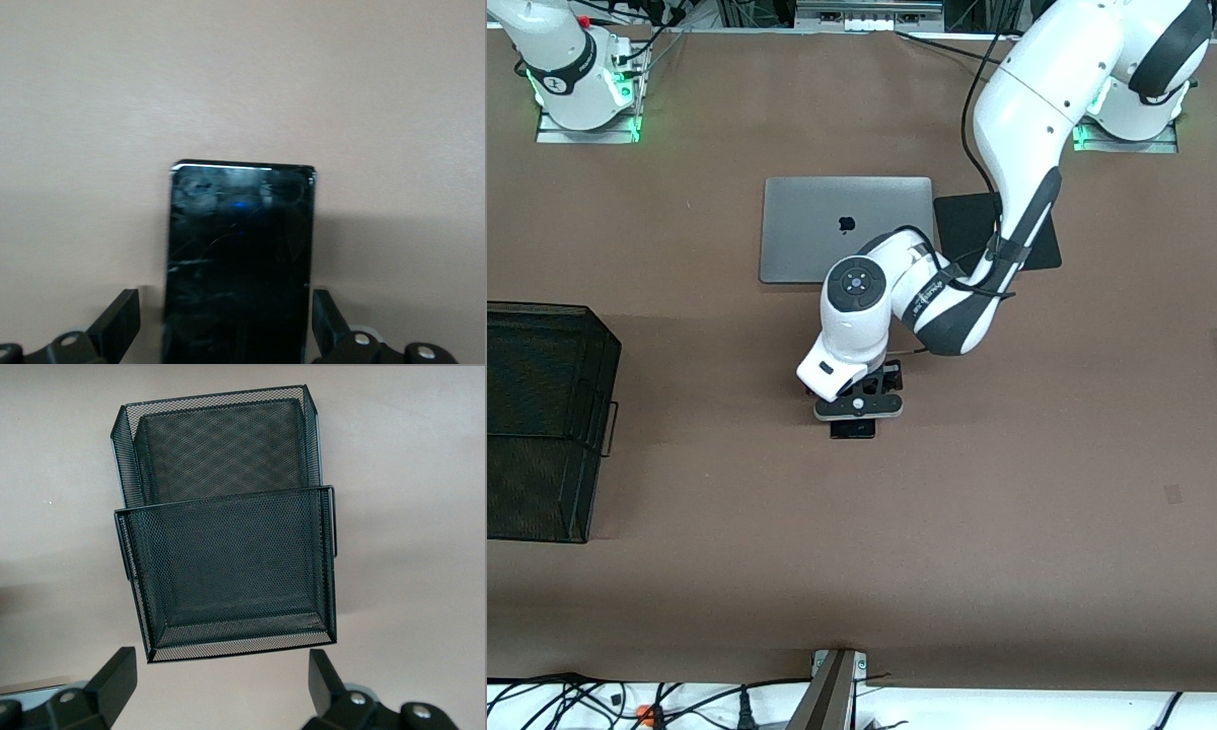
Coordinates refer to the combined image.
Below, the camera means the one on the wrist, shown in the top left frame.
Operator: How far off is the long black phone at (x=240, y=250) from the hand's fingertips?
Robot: 0.038 m
